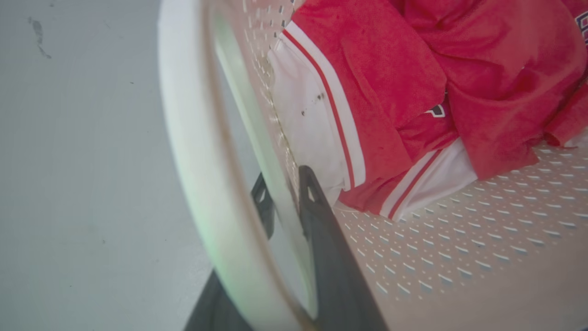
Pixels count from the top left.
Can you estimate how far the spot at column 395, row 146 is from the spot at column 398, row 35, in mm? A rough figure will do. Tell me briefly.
Straight line: 81 mm.

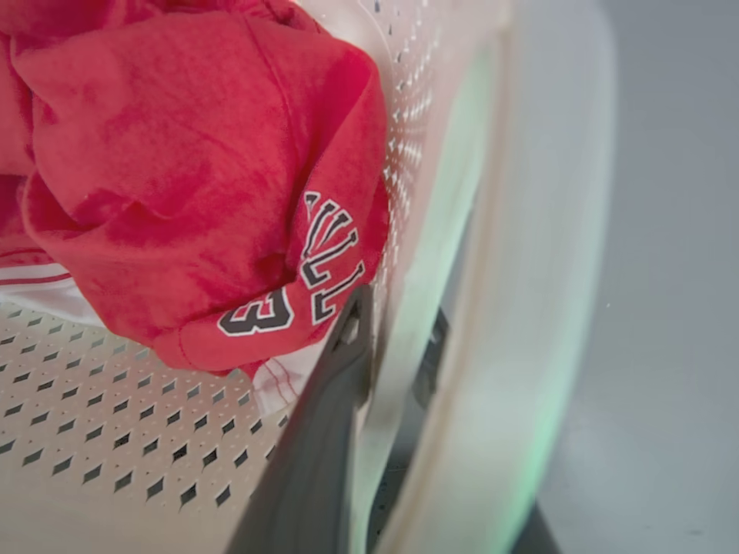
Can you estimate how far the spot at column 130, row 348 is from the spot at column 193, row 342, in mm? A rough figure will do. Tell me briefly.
Straight line: 78 mm.

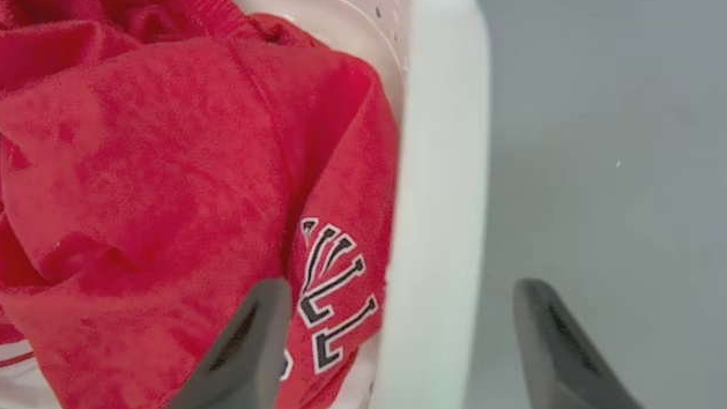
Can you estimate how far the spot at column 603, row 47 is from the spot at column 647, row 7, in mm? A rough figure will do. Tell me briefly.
Straight line: 19 mm.

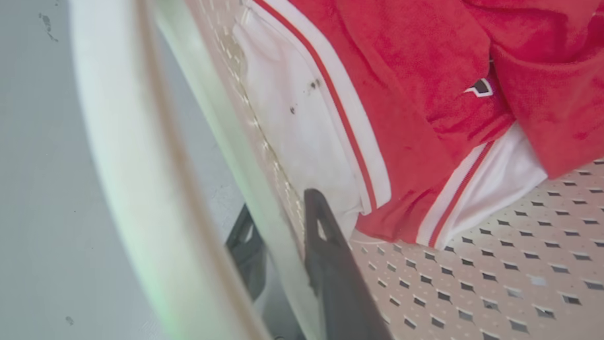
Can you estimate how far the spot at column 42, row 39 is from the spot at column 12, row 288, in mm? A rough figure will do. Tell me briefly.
Straight line: 333 mm.

